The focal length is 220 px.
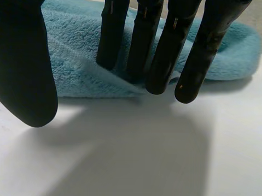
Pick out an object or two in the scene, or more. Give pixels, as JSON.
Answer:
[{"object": "cloth", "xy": [72, 50]}]

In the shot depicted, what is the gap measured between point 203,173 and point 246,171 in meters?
0.05

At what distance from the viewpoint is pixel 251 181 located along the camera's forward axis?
0.637ft

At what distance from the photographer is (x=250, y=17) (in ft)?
1.74

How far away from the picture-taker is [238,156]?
0.703 ft

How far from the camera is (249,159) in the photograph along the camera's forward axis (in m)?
0.21

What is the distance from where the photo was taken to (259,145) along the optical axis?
0.765 ft

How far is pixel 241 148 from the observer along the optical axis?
0.22m

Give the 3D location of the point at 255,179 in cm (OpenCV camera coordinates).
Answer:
(11.1, 7.3, 19.7)

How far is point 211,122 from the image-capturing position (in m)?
0.24

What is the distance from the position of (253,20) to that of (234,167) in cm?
45.2

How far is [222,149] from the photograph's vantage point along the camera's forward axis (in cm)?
21.6

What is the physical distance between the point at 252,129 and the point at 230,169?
75 mm

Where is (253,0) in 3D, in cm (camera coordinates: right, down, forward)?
(27.8, -22.1, 51.9)
